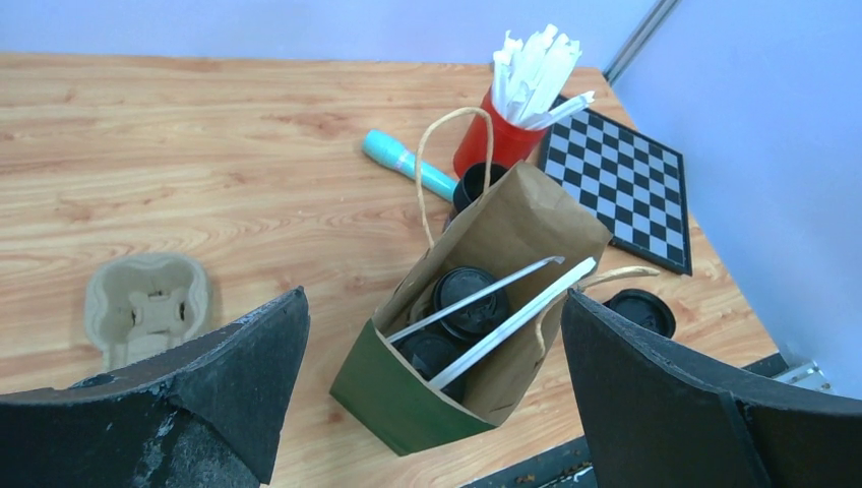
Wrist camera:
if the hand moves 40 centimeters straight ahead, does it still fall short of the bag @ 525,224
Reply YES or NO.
NO
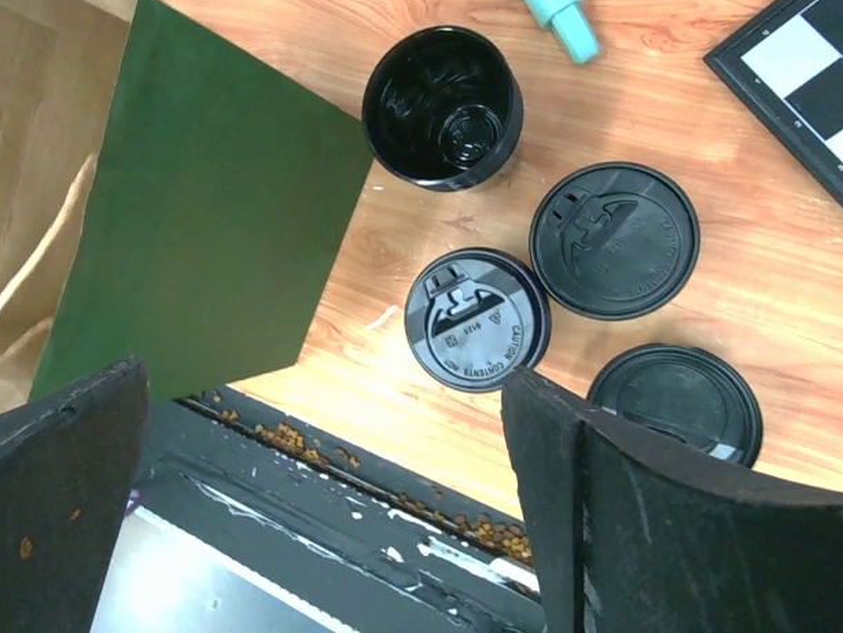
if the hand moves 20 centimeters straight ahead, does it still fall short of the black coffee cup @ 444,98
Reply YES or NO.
YES
